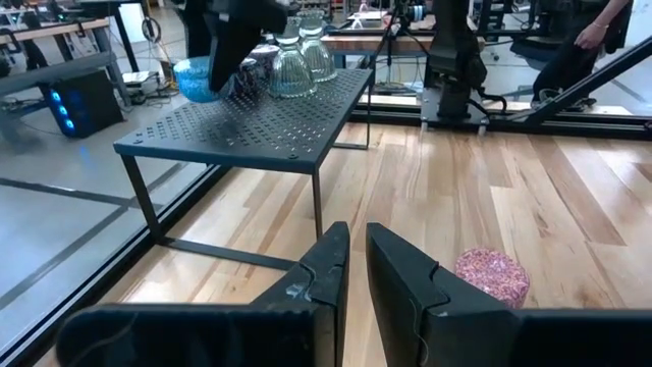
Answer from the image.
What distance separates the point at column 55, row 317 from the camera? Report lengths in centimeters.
30

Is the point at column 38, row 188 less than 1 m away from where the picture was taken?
No.

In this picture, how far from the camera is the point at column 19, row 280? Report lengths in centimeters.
155

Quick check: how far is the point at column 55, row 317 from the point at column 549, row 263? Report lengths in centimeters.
49

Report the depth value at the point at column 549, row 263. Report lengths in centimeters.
35

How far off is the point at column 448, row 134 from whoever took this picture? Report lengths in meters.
0.63

